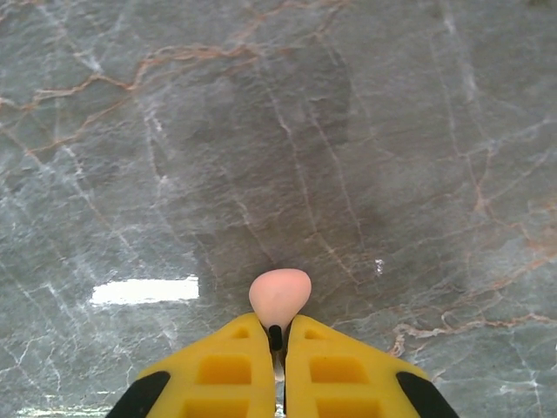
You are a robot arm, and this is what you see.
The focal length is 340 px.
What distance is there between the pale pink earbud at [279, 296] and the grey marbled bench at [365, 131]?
approximately 48 mm
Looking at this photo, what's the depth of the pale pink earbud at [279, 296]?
approximately 90 mm
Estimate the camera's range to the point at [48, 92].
approximately 82 mm
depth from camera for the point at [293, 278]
approximately 92 mm
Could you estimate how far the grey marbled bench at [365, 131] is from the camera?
approximately 84 mm
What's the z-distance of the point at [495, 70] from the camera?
approximately 79 mm
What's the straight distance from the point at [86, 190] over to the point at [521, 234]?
approximately 117 mm
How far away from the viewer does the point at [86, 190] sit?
approximately 89 mm
